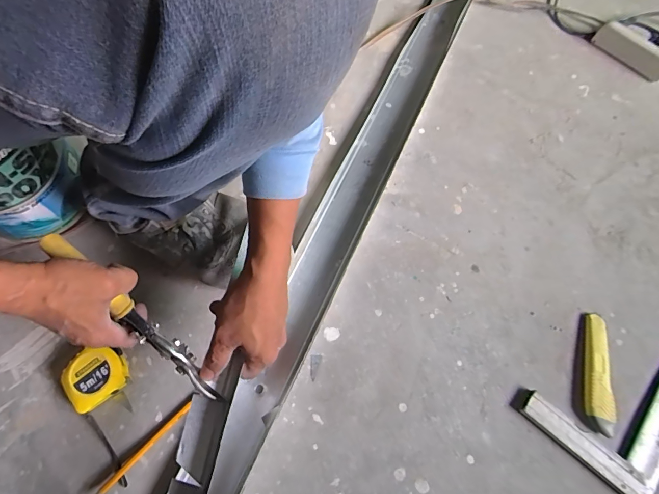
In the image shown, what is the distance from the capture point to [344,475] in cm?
45.4

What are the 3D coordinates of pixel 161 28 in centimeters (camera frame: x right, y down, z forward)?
(-5.0, -6.5, 10.6)

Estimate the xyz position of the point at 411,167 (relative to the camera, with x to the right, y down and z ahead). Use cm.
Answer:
(13.3, -13.3, 64.5)

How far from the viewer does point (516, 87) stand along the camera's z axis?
0.764 metres

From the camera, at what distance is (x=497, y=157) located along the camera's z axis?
2.188ft

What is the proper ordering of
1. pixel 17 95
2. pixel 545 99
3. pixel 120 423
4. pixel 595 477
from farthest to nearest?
pixel 545 99 > pixel 595 477 > pixel 120 423 > pixel 17 95

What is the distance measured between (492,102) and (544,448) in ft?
1.880

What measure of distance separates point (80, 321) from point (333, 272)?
33.6cm

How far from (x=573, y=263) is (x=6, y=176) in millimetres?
789

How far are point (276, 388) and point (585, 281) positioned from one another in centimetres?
48.8

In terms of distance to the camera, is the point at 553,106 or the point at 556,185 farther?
the point at 553,106

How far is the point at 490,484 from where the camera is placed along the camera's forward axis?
47.9cm

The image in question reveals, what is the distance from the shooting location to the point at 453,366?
52.6 cm

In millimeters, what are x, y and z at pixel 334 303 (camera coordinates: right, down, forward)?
(4, 81, 532)

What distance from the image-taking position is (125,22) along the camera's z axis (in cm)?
10.8

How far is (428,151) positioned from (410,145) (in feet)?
0.103

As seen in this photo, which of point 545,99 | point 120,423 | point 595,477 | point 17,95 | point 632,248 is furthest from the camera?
point 545,99

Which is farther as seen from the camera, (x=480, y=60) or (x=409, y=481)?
(x=480, y=60)

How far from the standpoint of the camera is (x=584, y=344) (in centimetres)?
56.1

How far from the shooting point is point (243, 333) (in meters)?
0.351

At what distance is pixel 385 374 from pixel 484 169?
0.386 meters

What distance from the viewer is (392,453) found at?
0.473 m

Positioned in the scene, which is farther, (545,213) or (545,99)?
(545,99)
